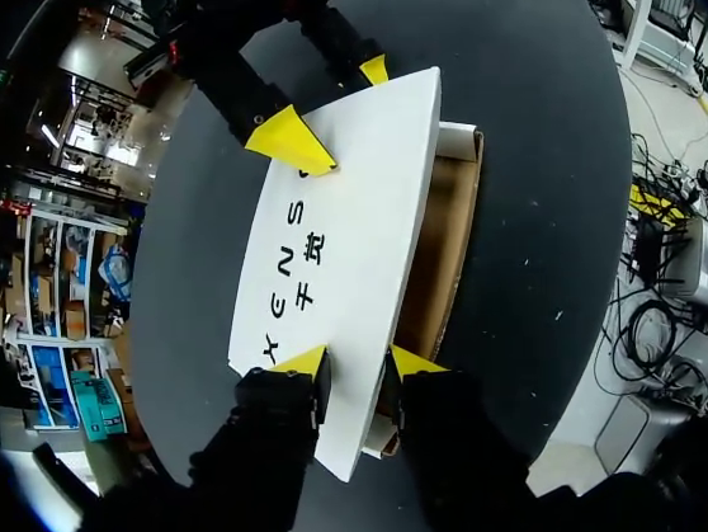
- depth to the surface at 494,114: 0.147 m
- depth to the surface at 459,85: 0.159 m
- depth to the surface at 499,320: 0.142 m
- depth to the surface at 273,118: 0.092 m
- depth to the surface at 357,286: 0.107 m
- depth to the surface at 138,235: 1.832 m
